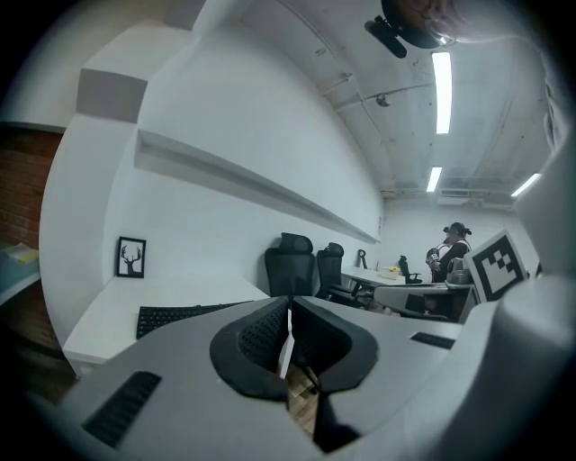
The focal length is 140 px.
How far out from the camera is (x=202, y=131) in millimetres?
555

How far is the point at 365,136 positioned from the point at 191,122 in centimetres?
265.8

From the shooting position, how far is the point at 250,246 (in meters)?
0.999

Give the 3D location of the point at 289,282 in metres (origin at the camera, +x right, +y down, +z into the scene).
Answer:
(0.008, 0.439, 1.078)

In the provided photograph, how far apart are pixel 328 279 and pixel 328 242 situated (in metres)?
0.521

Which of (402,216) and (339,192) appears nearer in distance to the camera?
(339,192)

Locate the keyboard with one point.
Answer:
(175, 318)

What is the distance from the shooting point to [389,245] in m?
3.875

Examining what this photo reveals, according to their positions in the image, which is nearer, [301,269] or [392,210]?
[301,269]

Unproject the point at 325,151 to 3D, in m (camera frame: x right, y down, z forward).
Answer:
(0.412, -0.865, 1.370)

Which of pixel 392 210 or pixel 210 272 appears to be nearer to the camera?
pixel 210 272

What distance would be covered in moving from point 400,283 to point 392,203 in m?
3.687

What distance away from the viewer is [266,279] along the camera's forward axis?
111.4 centimetres

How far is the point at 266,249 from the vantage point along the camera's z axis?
105.2 cm

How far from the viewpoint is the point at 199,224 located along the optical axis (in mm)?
740

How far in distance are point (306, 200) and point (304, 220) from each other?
0.255m

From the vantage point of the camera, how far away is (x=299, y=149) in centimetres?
107.1

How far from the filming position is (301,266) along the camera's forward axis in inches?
46.82
